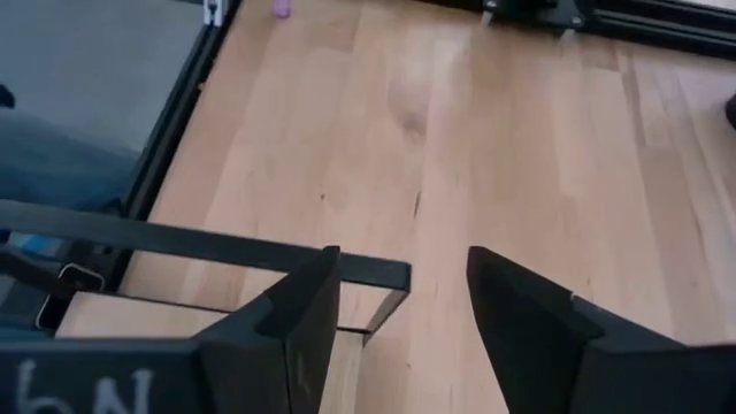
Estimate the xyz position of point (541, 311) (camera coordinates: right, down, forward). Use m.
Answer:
(0.034, 0.020, 0.072)

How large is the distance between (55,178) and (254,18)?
0.428 metres

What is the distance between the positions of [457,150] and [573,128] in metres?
0.144

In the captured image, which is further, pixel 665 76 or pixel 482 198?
pixel 665 76

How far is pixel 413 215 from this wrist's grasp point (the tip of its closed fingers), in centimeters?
24.4

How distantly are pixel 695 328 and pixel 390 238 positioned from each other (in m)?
0.285

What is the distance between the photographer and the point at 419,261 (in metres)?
0.332

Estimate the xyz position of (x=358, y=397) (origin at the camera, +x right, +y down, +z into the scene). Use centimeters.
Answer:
(-0.7, 14.3, 28.1)

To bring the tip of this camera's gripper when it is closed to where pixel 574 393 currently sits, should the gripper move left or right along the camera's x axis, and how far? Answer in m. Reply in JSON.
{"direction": "right", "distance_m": 0.024}

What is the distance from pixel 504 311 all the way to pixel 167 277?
29.6 centimetres

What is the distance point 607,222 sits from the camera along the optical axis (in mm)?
369

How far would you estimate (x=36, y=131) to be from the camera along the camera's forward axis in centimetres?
61.6

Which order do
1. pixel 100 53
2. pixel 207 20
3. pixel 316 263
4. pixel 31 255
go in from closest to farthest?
pixel 316 263, pixel 31 255, pixel 207 20, pixel 100 53

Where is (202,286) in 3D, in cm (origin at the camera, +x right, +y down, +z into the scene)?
(-13.4, 6.5, 30.4)

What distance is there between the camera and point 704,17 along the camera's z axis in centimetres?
50.4

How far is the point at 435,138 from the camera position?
1.284 feet

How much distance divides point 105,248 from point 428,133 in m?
0.313

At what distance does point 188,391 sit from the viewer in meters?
0.036

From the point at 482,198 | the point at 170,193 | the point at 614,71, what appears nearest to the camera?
the point at 170,193

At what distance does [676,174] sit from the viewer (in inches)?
15.89

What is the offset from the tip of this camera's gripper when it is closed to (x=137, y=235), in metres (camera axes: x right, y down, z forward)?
(-0.094, -0.009, 0.026)

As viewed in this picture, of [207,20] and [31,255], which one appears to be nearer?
[31,255]

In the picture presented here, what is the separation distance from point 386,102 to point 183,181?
22.0 cm

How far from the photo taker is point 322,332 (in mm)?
91

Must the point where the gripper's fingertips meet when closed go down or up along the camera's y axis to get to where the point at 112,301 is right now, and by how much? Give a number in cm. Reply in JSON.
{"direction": "down", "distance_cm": 4.5}

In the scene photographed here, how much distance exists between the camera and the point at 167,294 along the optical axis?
0.299 m

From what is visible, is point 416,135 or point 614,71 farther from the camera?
point 614,71
